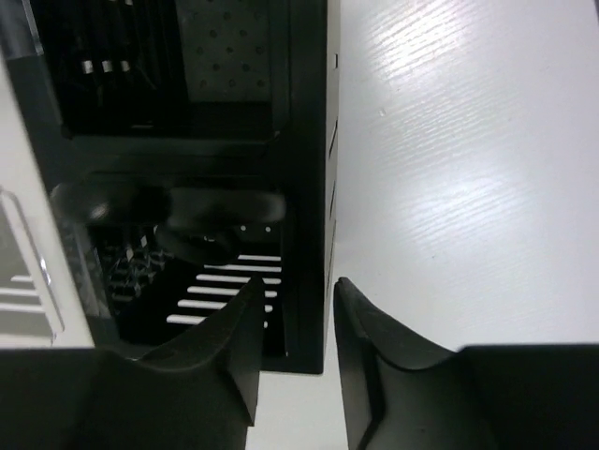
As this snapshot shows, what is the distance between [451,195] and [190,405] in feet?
0.761

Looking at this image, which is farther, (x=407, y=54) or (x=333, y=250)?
(x=333, y=250)

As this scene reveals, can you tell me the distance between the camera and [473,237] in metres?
0.261

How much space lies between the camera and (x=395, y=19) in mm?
210

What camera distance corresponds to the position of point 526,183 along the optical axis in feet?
0.789

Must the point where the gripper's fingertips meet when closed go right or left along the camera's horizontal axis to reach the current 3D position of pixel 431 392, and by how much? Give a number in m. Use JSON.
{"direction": "right", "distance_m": 0.019}

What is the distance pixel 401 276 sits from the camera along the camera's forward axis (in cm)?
28.0

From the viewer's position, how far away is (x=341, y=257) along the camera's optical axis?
0.279 m

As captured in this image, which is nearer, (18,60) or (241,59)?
(18,60)

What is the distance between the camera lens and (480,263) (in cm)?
26.9

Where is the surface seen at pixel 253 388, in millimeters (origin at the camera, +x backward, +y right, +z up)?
(-122, -17, -53)

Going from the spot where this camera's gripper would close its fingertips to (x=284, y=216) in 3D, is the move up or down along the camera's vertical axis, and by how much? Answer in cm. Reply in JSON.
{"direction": "up", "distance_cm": 2.7}

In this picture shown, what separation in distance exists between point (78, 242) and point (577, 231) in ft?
0.972

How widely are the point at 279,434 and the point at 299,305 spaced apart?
29.2 centimetres

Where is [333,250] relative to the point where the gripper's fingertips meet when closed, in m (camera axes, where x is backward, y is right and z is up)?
(-0.128, 0.024, 0.006)

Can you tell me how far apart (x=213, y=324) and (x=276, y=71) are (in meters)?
0.072

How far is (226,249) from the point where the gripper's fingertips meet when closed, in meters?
0.034

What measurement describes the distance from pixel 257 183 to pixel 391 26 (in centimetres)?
15.2

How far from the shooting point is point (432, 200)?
253 millimetres

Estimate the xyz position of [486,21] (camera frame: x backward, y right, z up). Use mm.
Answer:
(-205, 103, 116)

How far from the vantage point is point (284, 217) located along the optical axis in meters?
0.126

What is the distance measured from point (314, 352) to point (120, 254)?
0.298 ft

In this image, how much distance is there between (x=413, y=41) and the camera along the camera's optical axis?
214 mm

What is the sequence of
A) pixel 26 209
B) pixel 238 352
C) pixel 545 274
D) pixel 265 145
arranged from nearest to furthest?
pixel 238 352
pixel 265 145
pixel 26 209
pixel 545 274

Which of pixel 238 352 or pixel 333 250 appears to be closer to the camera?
pixel 238 352

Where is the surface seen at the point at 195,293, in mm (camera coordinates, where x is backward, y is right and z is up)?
(-189, -56, -34)

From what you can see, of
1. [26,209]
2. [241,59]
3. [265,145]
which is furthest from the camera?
[241,59]
